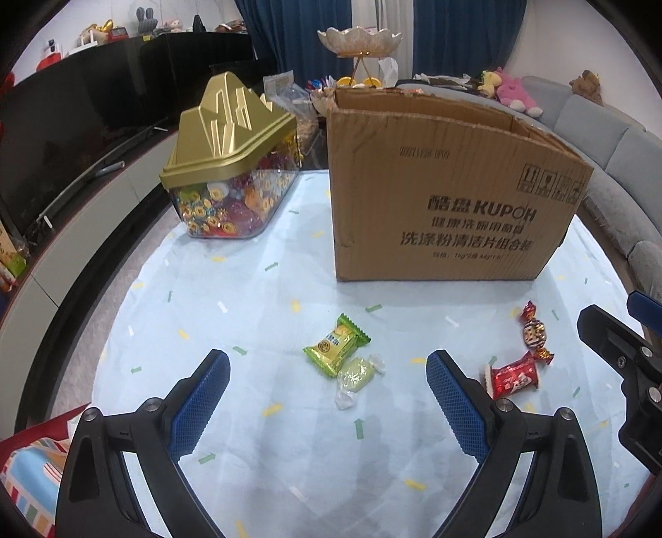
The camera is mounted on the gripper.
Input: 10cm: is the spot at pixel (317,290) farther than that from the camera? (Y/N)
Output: Y
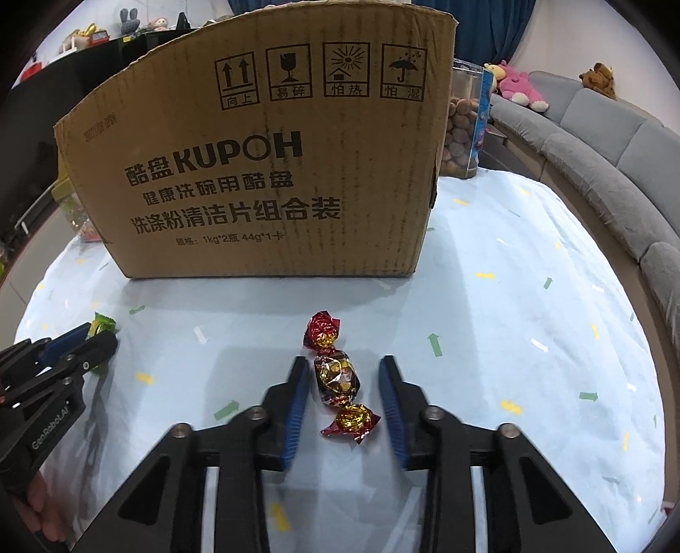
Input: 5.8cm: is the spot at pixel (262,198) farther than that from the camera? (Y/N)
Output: Y
